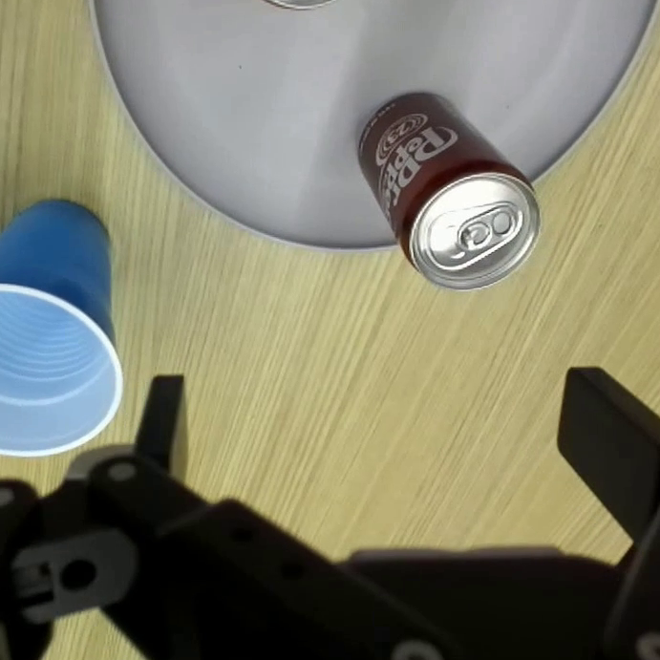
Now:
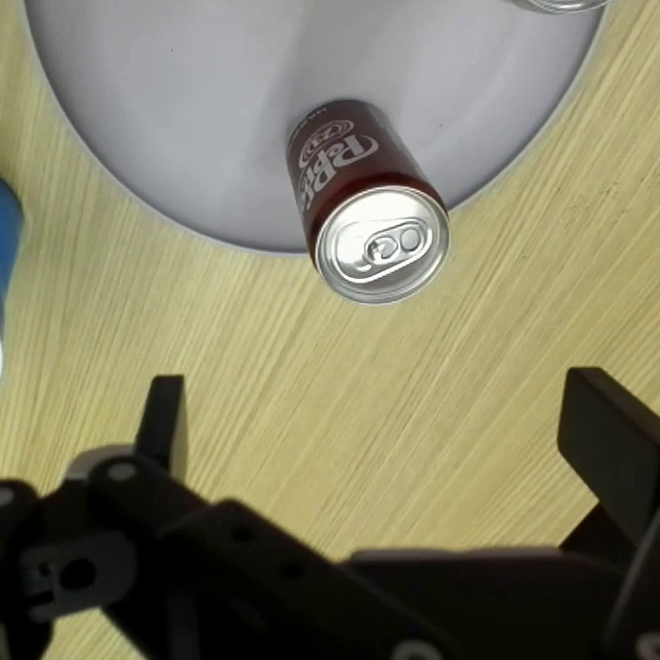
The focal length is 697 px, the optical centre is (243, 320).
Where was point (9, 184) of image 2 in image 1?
[95, 213]
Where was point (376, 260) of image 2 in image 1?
[470, 246]
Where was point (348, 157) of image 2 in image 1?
[429, 150]
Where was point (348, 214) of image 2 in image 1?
[438, 206]
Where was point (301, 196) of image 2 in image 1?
[384, 193]
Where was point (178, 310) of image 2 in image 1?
[262, 315]
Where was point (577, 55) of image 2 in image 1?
[641, 21]
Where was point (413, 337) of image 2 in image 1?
[494, 317]
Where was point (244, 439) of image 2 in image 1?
[335, 434]
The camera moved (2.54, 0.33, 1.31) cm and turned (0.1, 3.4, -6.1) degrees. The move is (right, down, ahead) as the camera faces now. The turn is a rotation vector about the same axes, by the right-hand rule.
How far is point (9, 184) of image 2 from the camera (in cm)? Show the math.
Match in image 1: (95, 213)
Lens distortion: small
Corrected for the turn = (95, 213) rotated by (-0.1, -3.4, 6.1) degrees = (64, 195)
Shift in x = 64 - 9 = 55 px
Pixels from centre = 64 - 243 = -179 px
Depth = (focal length · move right - pixels from centre · move ahead) / shift = (697 · 2.54 - (-179) · 1.31) / 55 = (1770.38 - (-234.49)) / 55 = 2004.87 / 55 = 36.5 cm
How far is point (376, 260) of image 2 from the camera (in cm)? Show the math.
Match in image 1: (470, 246)
Lens distortion: small
Corrected for the turn = (470, 246) rotated by (-0.1, -3.4, 6.1) degrees = (431, 270)
Shift in x = 431 - 376 = 55 px
Pixels from centre = 431 - 243 = 188 px
Depth = (focal length · move right - pixels from centre · move ahead) / shift = (697 · 2.54 - 188 · 1.31) / 55 = (1770.38 - 246.28) / 55 = 1524.1 / 55 = 27.7 cm
